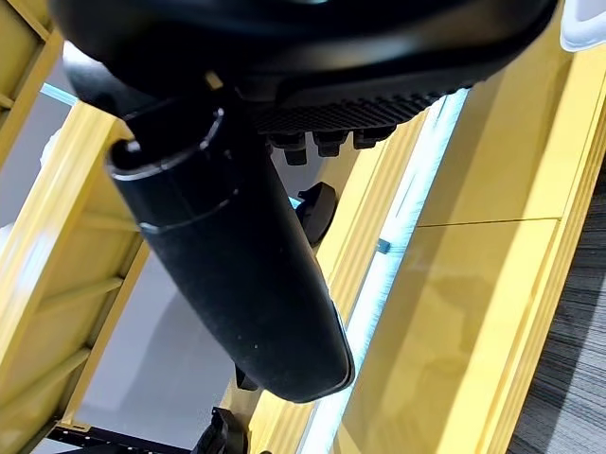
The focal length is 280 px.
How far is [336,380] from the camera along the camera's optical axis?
0.078 metres

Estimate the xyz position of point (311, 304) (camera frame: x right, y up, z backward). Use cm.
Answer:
(0.2, -1.6, -6.6)

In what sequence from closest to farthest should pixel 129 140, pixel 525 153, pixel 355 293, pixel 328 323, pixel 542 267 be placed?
1. pixel 129 140
2. pixel 328 323
3. pixel 355 293
4. pixel 542 267
5. pixel 525 153

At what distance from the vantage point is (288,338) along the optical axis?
67mm

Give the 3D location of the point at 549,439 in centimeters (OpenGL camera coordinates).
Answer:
(48.4, -39.8, -54.9)

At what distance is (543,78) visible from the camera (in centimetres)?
69.8

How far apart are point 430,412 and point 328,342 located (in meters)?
0.697

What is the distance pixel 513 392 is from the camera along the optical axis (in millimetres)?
479

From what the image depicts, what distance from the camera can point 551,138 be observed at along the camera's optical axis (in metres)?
0.615

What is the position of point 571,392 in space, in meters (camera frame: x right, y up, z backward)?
(0.537, -0.313, -0.561)

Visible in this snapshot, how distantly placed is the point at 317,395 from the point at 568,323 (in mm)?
747

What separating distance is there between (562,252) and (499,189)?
0.238 meters

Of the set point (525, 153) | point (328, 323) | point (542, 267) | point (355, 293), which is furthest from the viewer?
point (525, 153)

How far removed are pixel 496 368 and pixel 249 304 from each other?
633 mm

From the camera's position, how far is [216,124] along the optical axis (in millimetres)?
45

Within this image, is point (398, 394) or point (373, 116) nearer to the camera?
point (373, 116)

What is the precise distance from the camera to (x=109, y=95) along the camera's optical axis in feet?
0.142

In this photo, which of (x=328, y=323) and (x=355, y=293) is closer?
(x=328, y=323)

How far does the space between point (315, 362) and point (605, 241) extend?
0.798 m

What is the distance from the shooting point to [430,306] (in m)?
0.739

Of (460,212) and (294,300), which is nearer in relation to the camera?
(294,300)

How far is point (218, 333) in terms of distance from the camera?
0.064 m

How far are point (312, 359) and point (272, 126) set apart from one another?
0.185 feet
